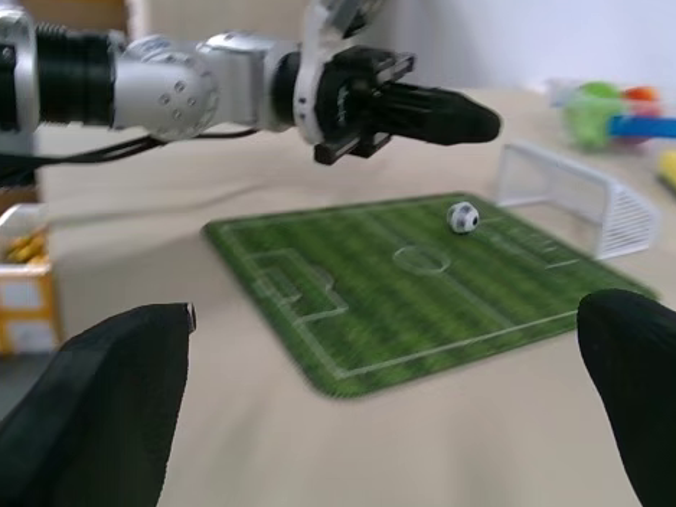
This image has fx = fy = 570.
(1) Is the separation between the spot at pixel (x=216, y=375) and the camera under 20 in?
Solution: Yes.
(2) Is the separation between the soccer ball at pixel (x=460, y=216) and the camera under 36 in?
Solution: Yes.
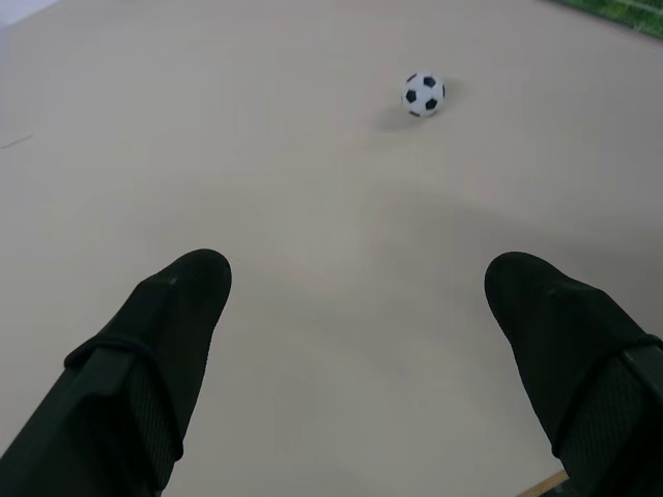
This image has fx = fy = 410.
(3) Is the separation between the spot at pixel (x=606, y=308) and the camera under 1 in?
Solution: No.
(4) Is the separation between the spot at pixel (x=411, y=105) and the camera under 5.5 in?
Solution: No.
